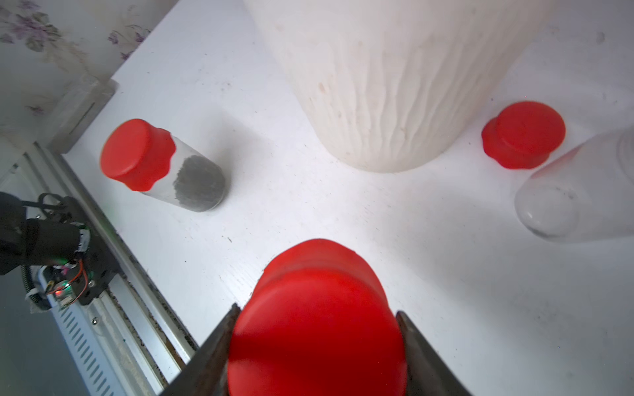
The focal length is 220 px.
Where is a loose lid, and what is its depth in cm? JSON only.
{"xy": [523, 135], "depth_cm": 24.2}
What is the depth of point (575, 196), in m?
0.175
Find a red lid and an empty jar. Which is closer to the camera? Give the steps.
Red lid: at (317, 325), depth: about 7.4 cm
Empty jar: at (576, 192), depth: about 17.3 cm
Comparison: 7.4 < 17.3
Closer: red lid
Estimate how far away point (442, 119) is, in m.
0.189
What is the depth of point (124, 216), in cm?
37.5
